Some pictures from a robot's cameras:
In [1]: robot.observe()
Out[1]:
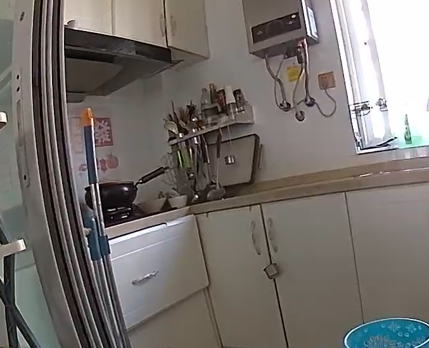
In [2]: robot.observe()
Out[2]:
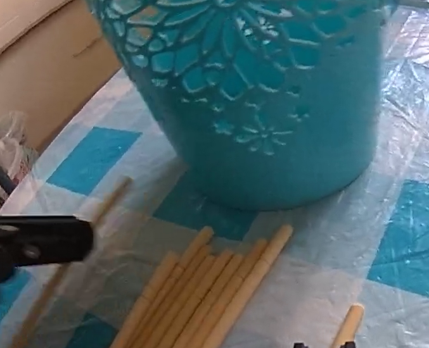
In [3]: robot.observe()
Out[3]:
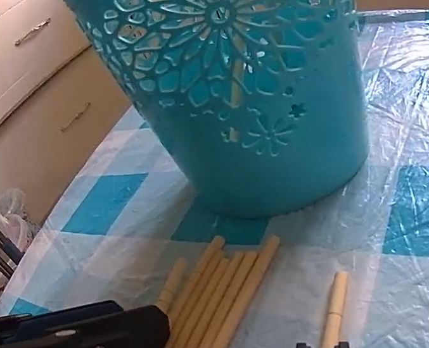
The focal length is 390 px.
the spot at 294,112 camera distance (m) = 0.15
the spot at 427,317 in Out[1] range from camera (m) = 1.22
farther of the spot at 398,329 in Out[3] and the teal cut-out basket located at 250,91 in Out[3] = teal cut-out basket located at 250,91 in Out[3]
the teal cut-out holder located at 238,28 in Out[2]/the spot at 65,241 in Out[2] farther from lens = spot at 65,241 in Out[2]
